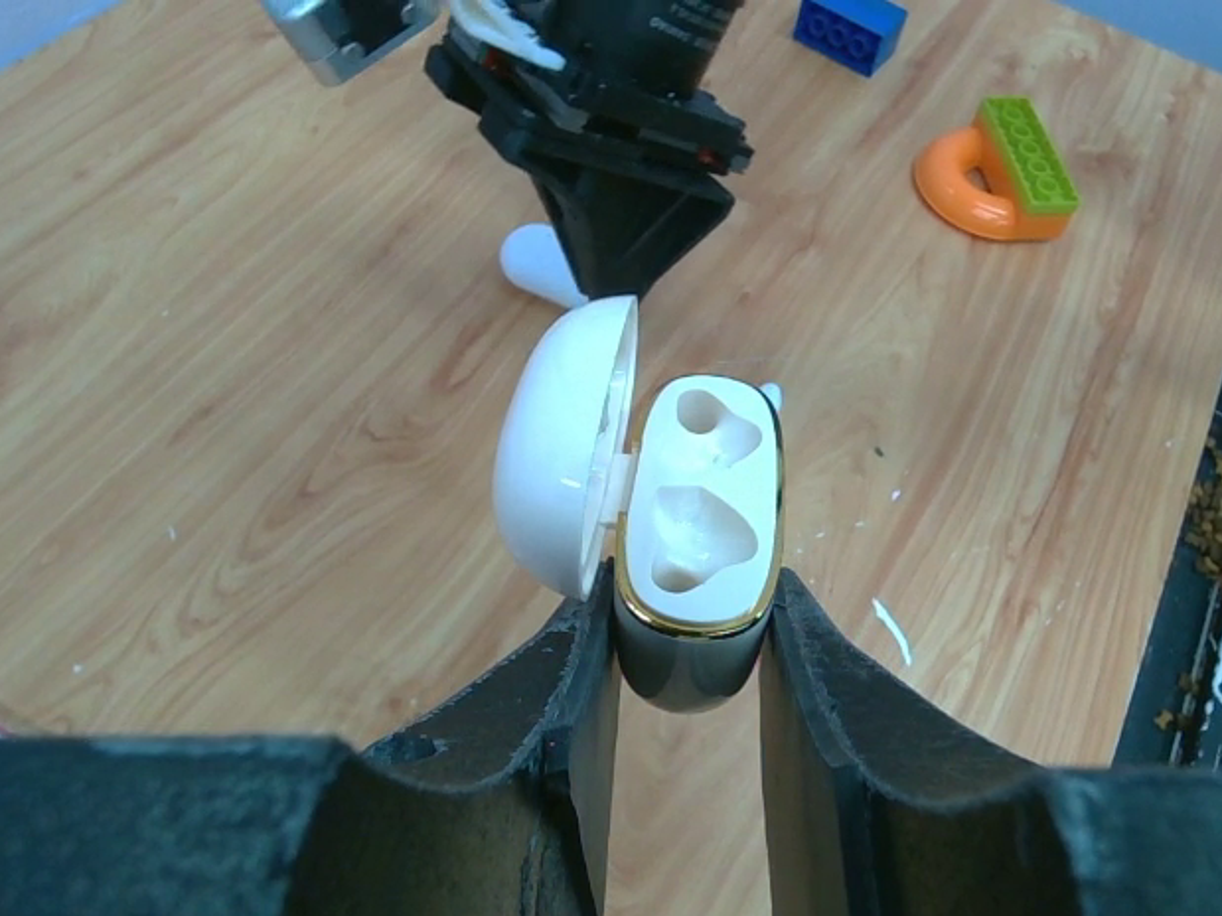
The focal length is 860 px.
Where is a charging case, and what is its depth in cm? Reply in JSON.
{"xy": [684, 492], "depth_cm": 12.3}
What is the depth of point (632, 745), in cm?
35.5
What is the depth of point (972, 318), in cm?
49.2
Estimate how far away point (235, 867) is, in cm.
3.2
